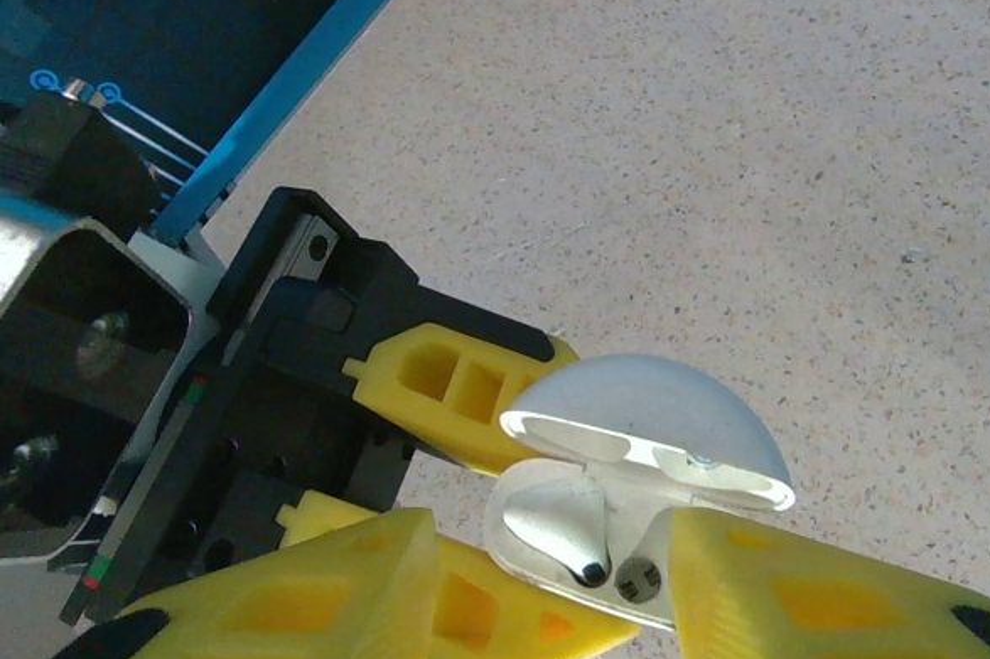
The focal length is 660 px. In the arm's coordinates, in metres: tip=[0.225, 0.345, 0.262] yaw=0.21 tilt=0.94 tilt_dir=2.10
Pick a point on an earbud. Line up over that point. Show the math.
Earbud: pixel (560, 516)
Going straight down, the gripper lands at: (586, 545)
Error right in the picture ≈ -0.004 m
Error up in the picture ≈ 0.005 m
Picture right, in the arm's axes = (cos(yaw), sin(yaw)) = (cos(0.21), sin(0.21)) = (0.978, 0.208)
Picture up, in the arm's axes = (-sin(yaw), cos(yaw)) = (-0.208, 0.978)
Move = error right × picture right + error up × picture up = -0.004 × (0.978, 0.208) + 0.005 × (-0.208, 0.978) = (-0.005, 0.004) m
New position = tip + move = (0.225, 0.345) + (-0.005, 0.004) = (0.220, 0.349) m
Distance to move = √((-0.005)² + 0.004²) = 0.006 m
Already lined up (within 0.02 m)? 0.006 < 0.02, so yes
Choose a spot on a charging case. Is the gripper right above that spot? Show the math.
Charging case: pixel (646, 430)
Going straight down, the gripper lands at: (586, 545)
Error right in the picture ≈ 0.014 m
Error up in the picture ≈ 0.016 m
Picture right, in the arm's axes = (cos(yaw), sin(yaw)) = (cos(0.21), sin(0.21)) = (0.978, 0.208)
Picture up, in the arm's axes = (-sin(yaw), cos(yaw)) = (-0.208, 0.978)
Move = error right × picture right + error up × picture up = 0.014 × (0.978, 0.208) + 0.016 × (-0.208, 0.978) = (0.010, 0.019) m
New position = tip + move = (0.225, 0.345) + (0.010, 0.019) = (0.235, 0.364) m
Distance to move = √(0.010² + 0.019²) = 0.021 m
Lined up (within 0.02 m)? 0.021 ≥ 0.02, so no
